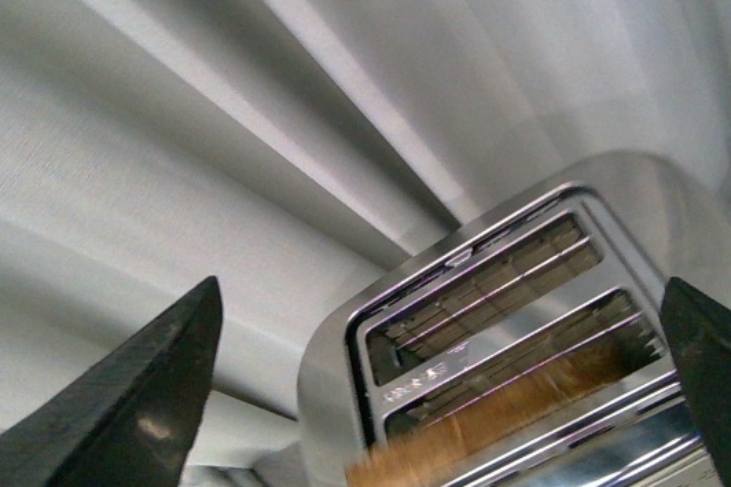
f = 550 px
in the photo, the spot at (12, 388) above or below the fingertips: below
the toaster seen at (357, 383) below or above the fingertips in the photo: below
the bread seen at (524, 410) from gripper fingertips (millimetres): 174
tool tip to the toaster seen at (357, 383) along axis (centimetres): 12.6
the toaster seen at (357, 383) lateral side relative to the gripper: left
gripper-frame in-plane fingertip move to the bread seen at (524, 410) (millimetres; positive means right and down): 54, 144
